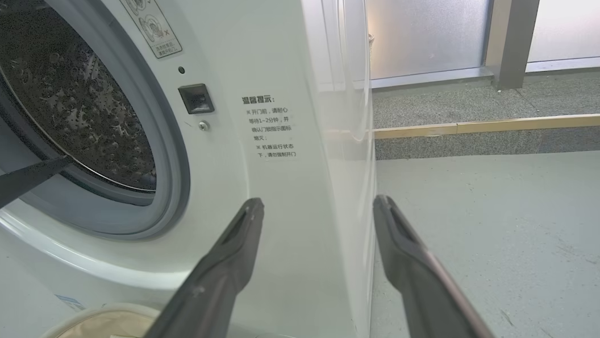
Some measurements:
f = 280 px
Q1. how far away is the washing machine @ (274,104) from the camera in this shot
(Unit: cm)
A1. roughly 18.0 centimeters

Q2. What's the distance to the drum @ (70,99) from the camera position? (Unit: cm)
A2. roughly 50.7 centimeters

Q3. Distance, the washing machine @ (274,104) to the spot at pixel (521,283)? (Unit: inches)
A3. roughly 24.3 inches

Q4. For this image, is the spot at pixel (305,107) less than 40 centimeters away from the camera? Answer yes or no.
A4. yes

